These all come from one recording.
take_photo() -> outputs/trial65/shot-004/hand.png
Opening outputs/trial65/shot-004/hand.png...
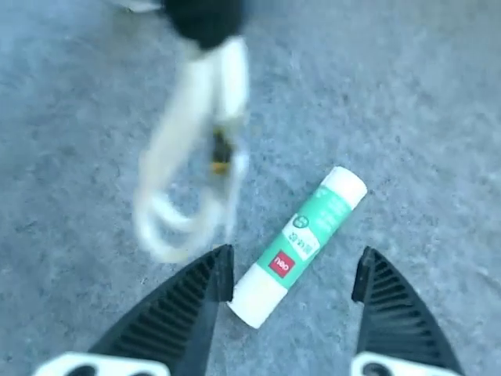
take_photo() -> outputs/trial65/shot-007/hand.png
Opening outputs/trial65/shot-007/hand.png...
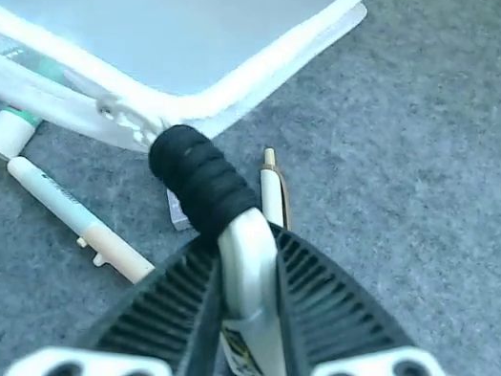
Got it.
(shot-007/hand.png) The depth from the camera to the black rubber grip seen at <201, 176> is 10.9cm.
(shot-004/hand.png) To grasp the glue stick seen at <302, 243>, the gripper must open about 1.9cm.
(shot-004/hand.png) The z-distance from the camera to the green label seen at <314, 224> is 15.9cm.
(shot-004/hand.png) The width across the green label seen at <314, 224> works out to 1.9cm.
